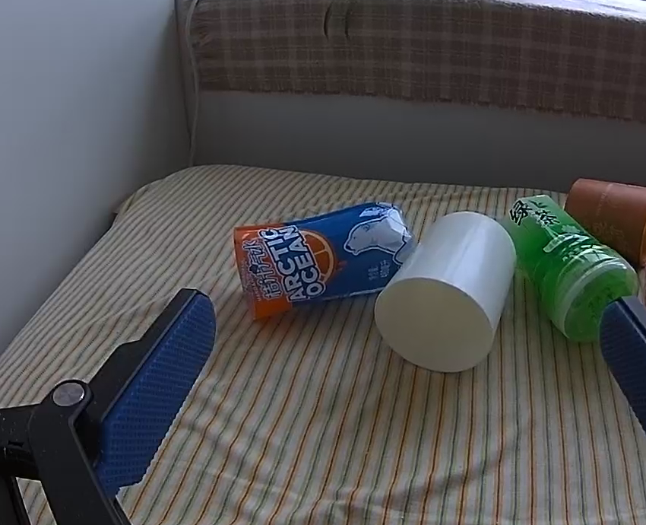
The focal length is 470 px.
between the spot at x=270, y=287 and the spot at x=226, y=298 which is further from camera
the spot at x=226, y=298
What's the spatial distance between the spot at x=226, y=298 and the spot at x=31, y=159 in meters?
~0.237m
Check which of the spot at x=277, y=463 and the spot at x=202, y=29 is farther from the camera.
the spot at x=202, y=29
Estimate the true distance between the spot at x=202, y=29 and the spot at x=270, y=287. Answer in meters.
~0.427m
So how far away from us is the spot at x=48, y=168 in this picture in meters?
~0.405m
